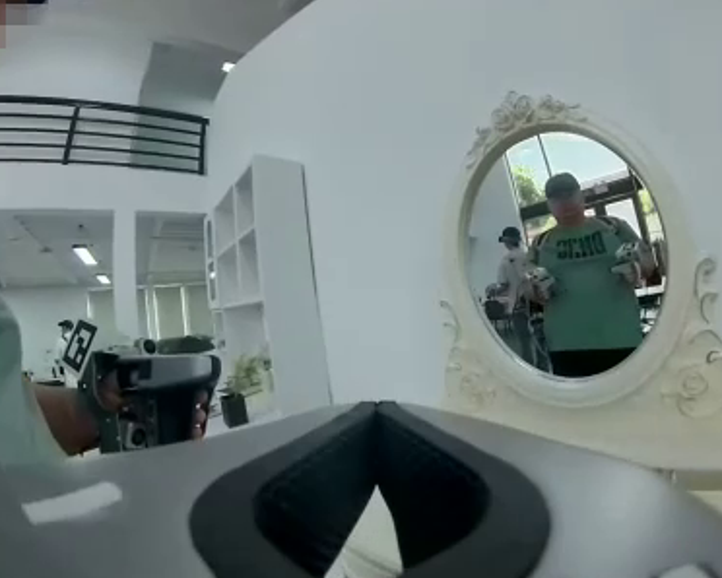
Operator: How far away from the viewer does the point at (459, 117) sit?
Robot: Maybe 670 mm.
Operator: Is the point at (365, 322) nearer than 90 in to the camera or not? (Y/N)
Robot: Y
